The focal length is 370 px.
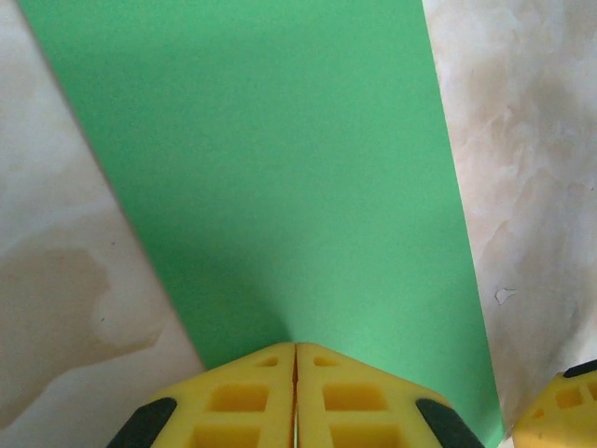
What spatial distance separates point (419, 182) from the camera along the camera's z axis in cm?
11.3

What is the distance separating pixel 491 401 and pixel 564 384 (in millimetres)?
39

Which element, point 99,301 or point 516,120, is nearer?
point 99,301

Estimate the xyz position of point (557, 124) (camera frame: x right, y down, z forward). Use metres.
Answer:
(0.115, -0.044, 0.157)

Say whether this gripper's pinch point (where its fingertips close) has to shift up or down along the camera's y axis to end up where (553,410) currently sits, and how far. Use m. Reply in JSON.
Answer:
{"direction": "down", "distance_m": 0.044}

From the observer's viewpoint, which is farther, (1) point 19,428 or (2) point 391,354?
(2) point 391,354

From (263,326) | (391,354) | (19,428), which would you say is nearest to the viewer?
(19,428)

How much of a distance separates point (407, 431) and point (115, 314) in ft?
0.18

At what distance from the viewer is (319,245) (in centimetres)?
9.5

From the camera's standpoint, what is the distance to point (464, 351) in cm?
13.8

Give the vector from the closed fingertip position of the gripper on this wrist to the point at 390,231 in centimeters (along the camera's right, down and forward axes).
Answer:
(2.8, -3.3, 1.5)

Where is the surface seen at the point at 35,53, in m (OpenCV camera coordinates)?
(-0.042, -0.029, 0.060)

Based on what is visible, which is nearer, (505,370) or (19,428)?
(19,428)

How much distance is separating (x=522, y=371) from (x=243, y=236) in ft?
0.51

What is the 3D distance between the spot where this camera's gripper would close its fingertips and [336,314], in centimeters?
1.7

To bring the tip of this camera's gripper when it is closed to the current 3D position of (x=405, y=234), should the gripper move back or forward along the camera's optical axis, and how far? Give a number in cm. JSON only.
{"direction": "forward", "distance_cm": 1.9}

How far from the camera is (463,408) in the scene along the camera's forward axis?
142 millimetres

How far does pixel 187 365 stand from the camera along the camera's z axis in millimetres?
80

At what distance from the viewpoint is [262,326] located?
3.49 inches

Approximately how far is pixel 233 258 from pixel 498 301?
119 millimetres

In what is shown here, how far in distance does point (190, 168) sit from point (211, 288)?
0.03m

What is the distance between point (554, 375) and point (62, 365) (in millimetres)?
218

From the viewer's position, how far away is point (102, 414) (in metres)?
0.07

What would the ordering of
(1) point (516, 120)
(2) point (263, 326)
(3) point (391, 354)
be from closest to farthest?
(2) point (263, 326) < (3) point (391, 354) < (1) point (516, 120)

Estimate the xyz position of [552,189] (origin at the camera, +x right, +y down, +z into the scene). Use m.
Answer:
(0.116, -0.017, 0.162)

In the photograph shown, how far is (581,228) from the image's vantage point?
183mm

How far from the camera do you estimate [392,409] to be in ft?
0.20
